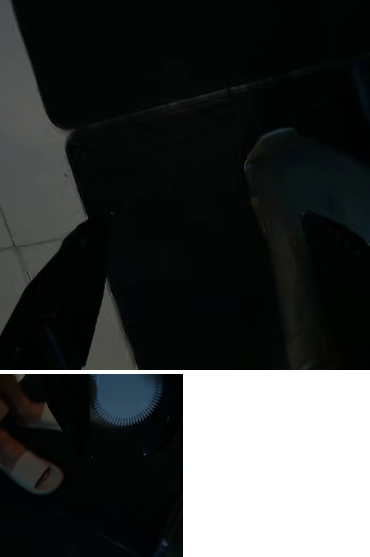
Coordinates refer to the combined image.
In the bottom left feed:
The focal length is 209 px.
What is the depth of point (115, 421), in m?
0.083
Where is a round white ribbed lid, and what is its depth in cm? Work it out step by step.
Location: (126, 386)
Endpoints: (90, 387), (163, 387)
Size in pixels = 163 − 90 = 73 px
Real size ≈ 2.6 cm
Depth = focal length × real size / size in pixels = 209 × 2.6 / 73 = 7.4 cm
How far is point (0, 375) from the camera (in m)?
0.486
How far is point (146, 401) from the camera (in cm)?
7.7
